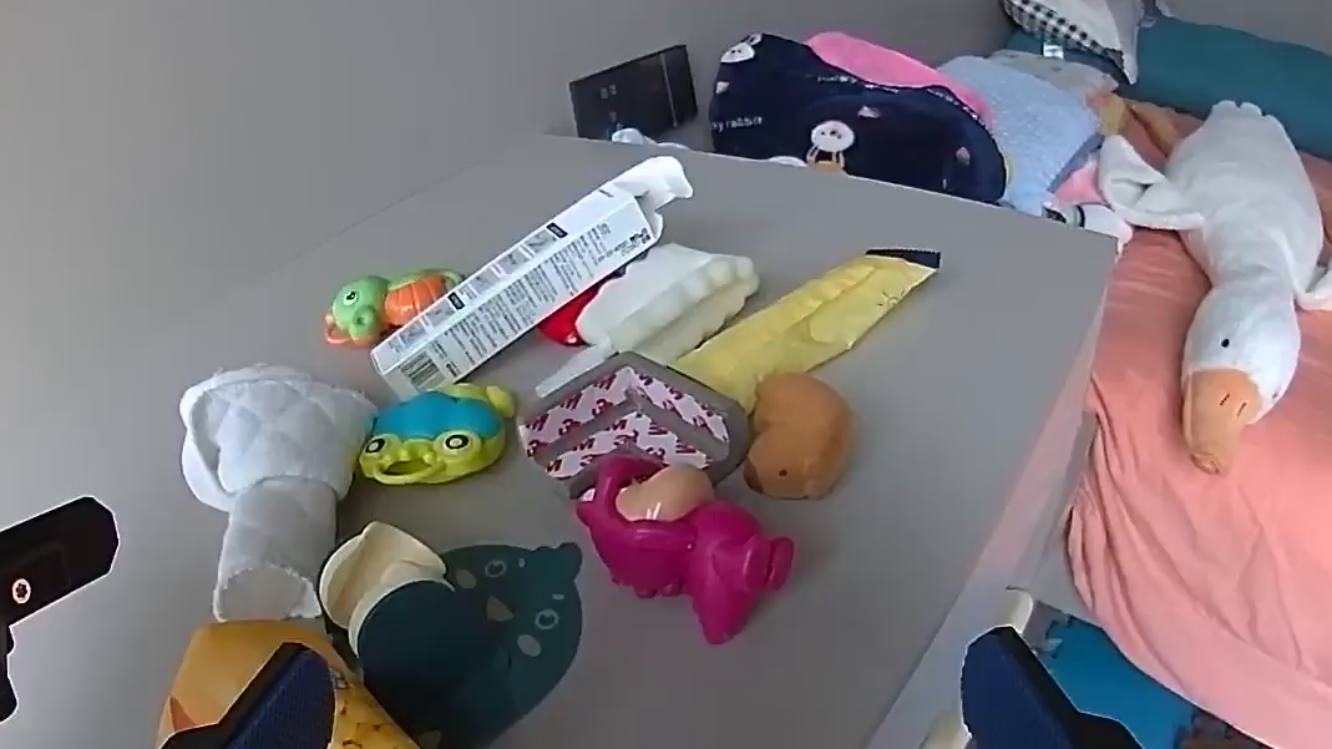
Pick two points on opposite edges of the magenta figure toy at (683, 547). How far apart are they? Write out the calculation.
Physical size ≈ 5.9 cm
Edge pixels: (593, 489), (759, 597)
Size in the image = √((759 − 593)² + (597 − 489)²) = 198 px
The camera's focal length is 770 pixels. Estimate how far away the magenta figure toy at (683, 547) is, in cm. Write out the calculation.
Distance from the camera = focal length × physical size / size in the image = 770 × 5.9 / 198 = 22.9 cm
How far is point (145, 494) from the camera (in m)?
0.32
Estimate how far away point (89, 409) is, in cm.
39.8
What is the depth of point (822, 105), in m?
0.67
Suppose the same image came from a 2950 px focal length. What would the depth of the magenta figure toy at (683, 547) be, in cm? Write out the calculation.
Distance from the camera = focal length × physical size / size in the image = 2950 × 5.9 / 198 = 87.9 cm
